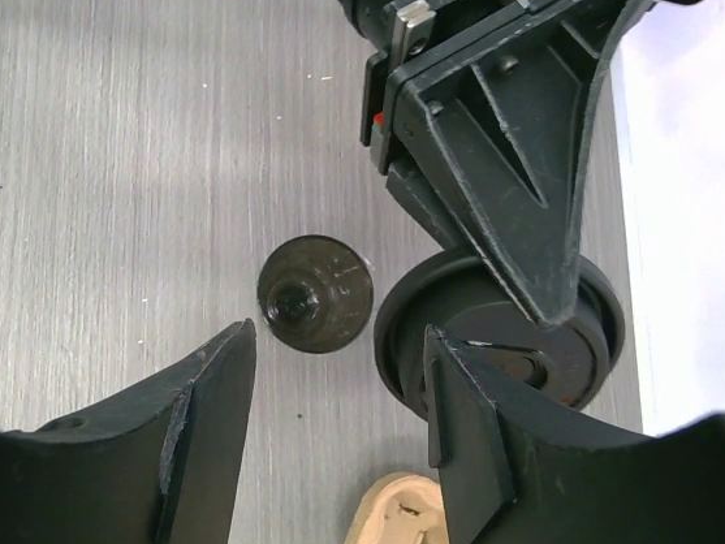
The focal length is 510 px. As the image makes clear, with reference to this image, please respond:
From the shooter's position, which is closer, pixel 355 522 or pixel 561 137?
pixel 561 137

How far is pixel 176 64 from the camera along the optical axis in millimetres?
462

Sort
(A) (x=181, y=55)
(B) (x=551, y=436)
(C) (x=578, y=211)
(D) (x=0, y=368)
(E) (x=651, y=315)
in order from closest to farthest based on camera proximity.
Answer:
1. (B) (x=551, y=436)
2. (C) (x=578, y=211)
3. (D) (x=0, y=368)
4. (A) (x=181, y=55)
5. (E) (x=651, y=315)

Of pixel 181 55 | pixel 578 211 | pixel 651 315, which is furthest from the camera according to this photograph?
pixel 651 315

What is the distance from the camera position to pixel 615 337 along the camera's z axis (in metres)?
0.177

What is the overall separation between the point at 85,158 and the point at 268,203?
0.159m

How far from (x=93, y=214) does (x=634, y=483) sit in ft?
1.490

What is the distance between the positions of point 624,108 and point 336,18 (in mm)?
379

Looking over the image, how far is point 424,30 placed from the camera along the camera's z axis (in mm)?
148

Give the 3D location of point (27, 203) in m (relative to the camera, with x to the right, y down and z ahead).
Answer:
(-0.272, -0.056, 0.404)

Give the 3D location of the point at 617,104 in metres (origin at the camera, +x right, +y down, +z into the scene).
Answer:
(0.318, -0.209, 0.642)

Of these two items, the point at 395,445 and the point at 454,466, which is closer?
the point at 454,466

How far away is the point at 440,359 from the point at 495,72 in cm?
9.4

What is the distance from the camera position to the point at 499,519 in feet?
0.249

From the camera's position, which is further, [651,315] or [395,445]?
[651,315]

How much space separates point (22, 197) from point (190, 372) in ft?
1.296

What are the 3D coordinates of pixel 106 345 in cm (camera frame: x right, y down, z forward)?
(-20.9, 6.0, 40.8)

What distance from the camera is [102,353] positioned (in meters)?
0.406

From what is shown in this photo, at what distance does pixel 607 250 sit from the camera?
23.54 inches

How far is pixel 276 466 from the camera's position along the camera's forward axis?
0.438m

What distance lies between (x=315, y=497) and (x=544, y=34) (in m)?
0.407

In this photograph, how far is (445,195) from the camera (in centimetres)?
16.0

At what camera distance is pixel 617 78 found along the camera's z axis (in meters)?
0.650
